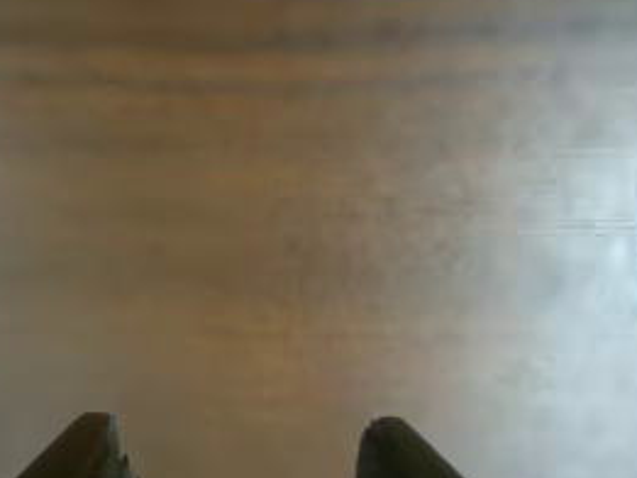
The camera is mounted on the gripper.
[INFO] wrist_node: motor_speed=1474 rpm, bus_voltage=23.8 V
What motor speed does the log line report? The log line reports a motor speed of 1474 rpm.
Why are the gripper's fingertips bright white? They aren't bright white; the gripper's fingertips are dark, close to black.
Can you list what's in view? A brown wooden surface and two dark gripper fingertips
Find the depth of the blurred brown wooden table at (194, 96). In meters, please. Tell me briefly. Looks like 0.167m.
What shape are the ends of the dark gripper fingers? Blunt and rounded
